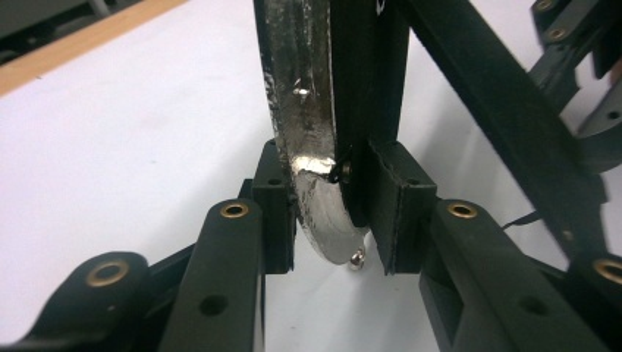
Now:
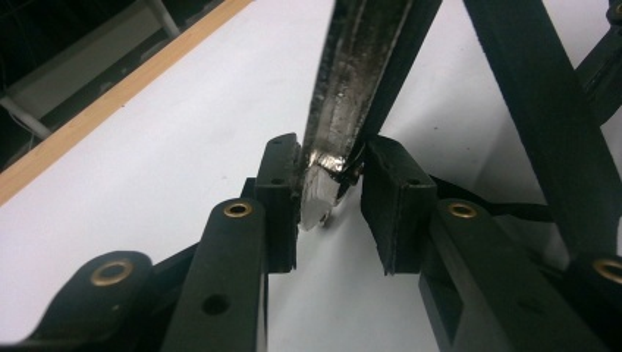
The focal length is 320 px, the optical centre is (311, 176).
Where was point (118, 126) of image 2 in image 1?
[31, 99]
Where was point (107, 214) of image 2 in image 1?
[12, 190]
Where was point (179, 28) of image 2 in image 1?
[109, 7]
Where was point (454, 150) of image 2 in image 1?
hidden
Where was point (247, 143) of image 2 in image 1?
[180, 131]
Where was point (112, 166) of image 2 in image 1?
[21, 139]
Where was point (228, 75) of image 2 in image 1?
[165, 64]
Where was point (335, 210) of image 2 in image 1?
hidden
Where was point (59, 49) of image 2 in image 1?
out of view
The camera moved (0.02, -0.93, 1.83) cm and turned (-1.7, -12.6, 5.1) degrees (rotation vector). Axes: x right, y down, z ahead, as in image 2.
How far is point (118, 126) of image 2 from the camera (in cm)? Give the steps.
Match in image 1: (31, 99)
Lens distortion: small
Corrected for the turn = (31, 99) rotated by (1.7, 12.6, -5.1) degrees = (130, 120)
Disparity in x = 130 - 118 = 12 px
Pixels from centre = 130 - 311 = -181 px
Depth = (focal length × move right - pixels from centre × move ahead) / disparity = (320 × 0.02 - (-181) × 1.83) / 12 = (6.4 - (-331.23)) / 12 = 337.63 / 12 = 28.1 cm
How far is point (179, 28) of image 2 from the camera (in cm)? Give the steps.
Match in image 1: (109, 7)
Lens distortion: small
Corrected for the turn = (109, 7) rotated by (1.7, 12.6, -5.1) degrees = (182, 28)
Disparity in x = 182 - 179 = 3 px, too small to triangulate
Depth by eye ≈ 173.7 cm
